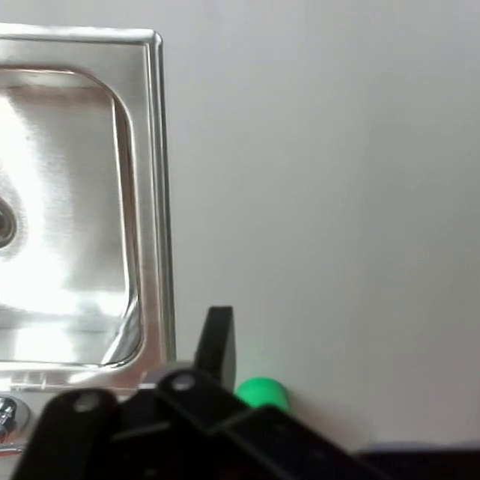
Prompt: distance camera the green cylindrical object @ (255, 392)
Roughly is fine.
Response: 57 cm.

